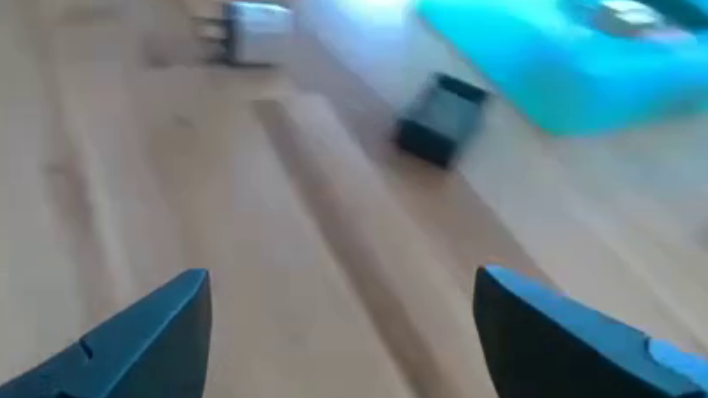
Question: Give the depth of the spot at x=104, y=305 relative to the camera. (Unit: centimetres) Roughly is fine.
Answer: 20

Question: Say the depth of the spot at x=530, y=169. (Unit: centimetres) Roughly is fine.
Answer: 31

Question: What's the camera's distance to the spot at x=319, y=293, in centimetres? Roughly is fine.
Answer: 22

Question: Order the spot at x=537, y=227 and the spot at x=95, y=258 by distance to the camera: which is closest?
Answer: spot at x=95, y=258

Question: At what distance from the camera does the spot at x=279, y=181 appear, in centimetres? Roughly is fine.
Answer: 26

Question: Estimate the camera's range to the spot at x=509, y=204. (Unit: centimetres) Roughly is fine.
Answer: 29

